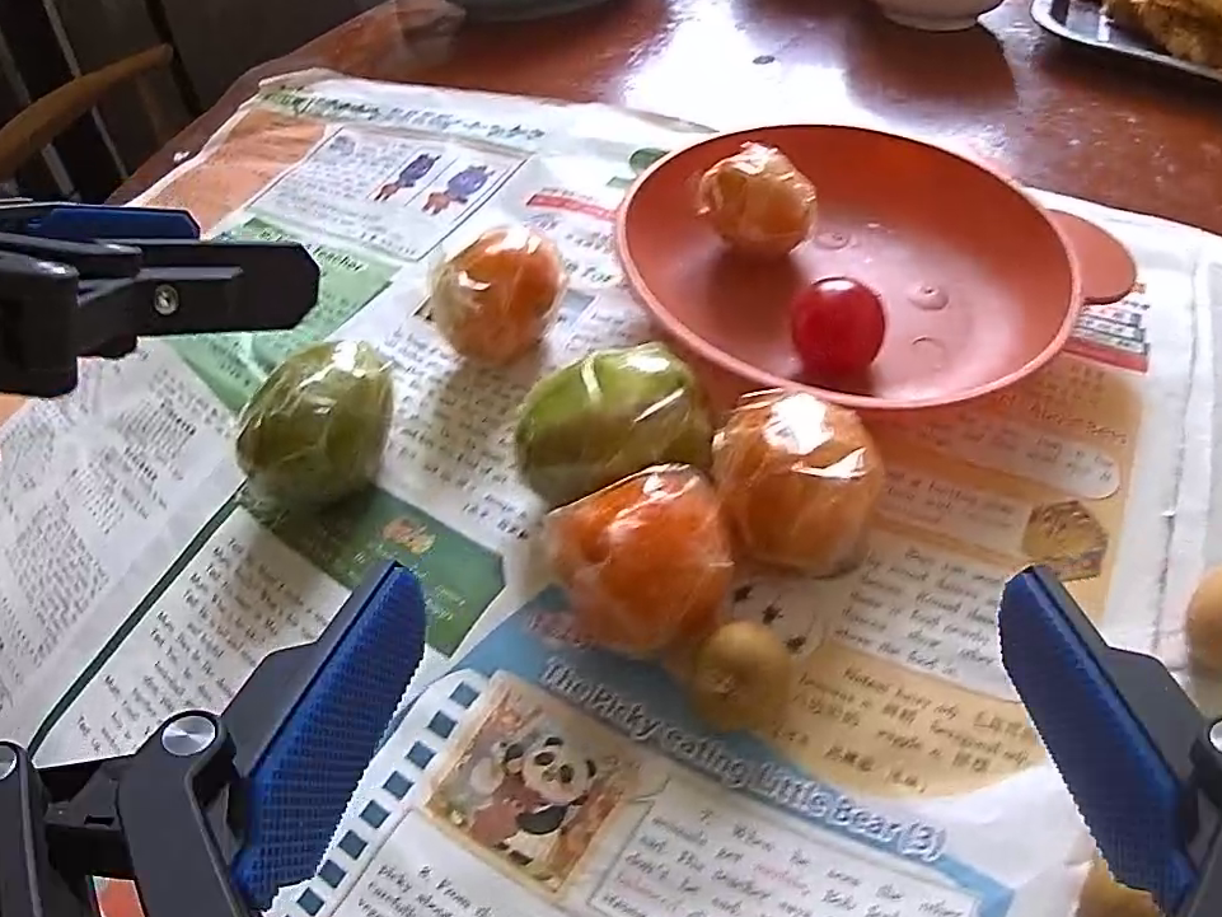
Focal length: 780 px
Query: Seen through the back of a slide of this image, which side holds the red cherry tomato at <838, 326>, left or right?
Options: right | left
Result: left
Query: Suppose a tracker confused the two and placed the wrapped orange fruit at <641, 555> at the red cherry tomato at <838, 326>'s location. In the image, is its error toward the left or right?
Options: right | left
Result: right
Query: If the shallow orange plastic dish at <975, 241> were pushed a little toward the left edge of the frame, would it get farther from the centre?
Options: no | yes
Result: no
